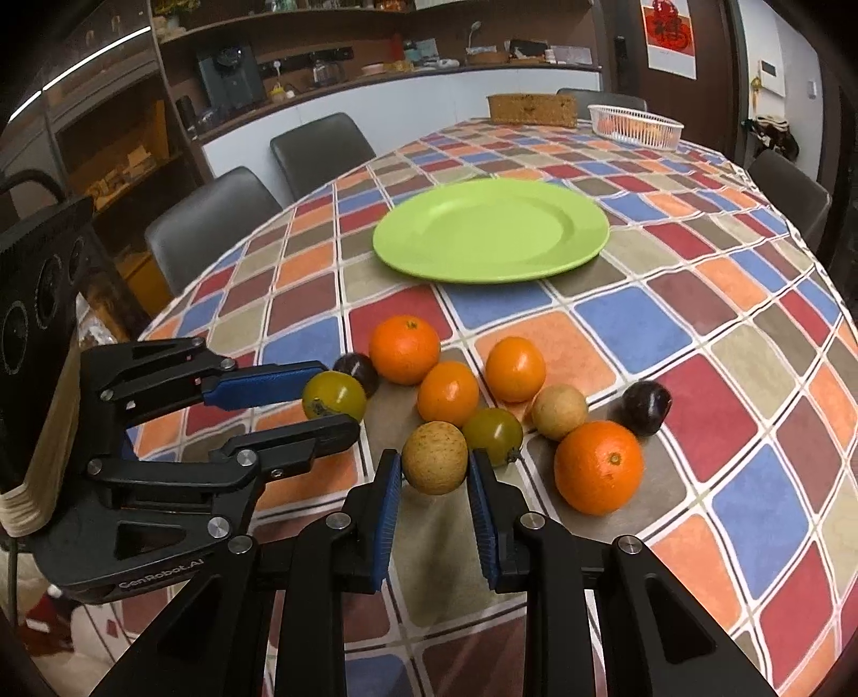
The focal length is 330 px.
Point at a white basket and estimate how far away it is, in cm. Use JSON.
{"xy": [635, 124], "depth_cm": 51.0}
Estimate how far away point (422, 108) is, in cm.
133.9
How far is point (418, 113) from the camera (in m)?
1.328
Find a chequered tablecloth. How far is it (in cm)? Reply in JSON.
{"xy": [696, 333], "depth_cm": 17.8}
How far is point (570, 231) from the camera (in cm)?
26.3
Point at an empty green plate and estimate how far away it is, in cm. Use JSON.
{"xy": [490, 230], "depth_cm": 29.1}
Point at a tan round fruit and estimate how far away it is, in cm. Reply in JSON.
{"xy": [434, 457], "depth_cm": 10.9}
